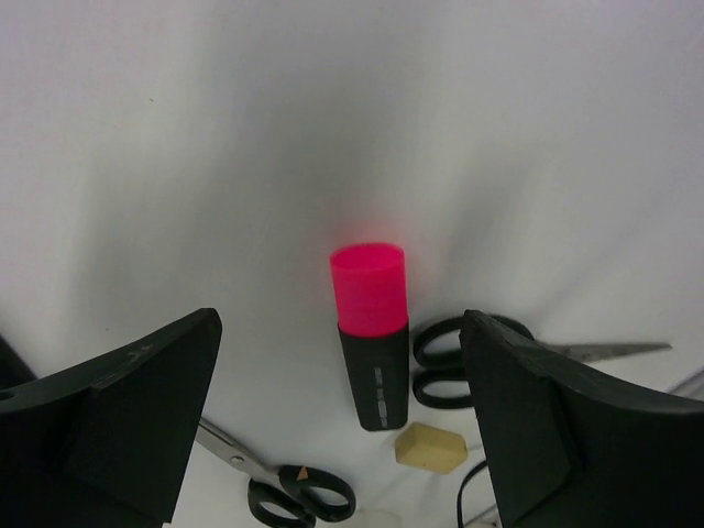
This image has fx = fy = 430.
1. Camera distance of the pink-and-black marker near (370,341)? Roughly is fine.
0.16 m
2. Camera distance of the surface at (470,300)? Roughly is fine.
0.17 m
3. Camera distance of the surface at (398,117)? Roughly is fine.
0.13 m
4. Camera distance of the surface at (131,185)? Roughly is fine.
0.14 m
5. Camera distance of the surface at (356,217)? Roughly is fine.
0.15 m
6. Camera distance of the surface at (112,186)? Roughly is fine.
0.14 m
